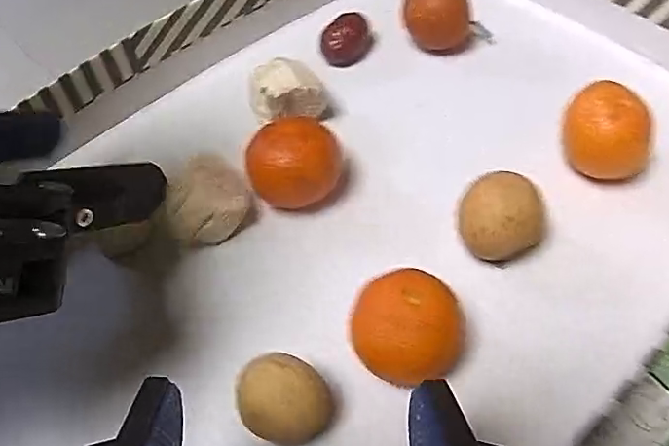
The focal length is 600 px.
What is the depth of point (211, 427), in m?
0.163
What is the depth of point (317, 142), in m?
0.193
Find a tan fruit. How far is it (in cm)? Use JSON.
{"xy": [283, 399], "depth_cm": 14.4}
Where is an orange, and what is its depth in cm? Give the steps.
Pixel: (408, 326)
Edges: (351, 344), (463, 310)
Apparent size = sqrt((463 - 351)^2 + (344 - 310)^2) = 117 px
Actual size: about 3.1 cm
Depth = focal length * actual size / apparent size = 600 * 3.1 / 117 = 15.9 cm
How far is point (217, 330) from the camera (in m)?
0.183
